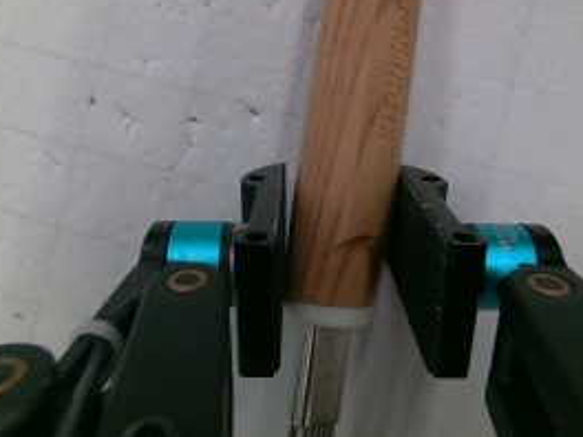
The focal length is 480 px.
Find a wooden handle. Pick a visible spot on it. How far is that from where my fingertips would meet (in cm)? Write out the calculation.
Where the fingertips would meet: at (334, 215), depth ≈ 11.4 cm
Wooden handle: at (354, 133), depth ≈ 8.3 cm
Forward = object depth - fingertip depth = 8.3 - 11.4 = -3.1 cm
Right of the fingertips ≈ 0.1 cm
Down from the fingertips ≈ -1.6 cm
Distance = sqrt(forward^2 + right^2 + down^2) = sqrt((-3.1)^2 + 0.1^2 + (-1.6)^2) = 3.5 cm
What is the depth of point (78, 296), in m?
0.114
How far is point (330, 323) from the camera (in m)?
0.082
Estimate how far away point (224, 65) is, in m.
0.112
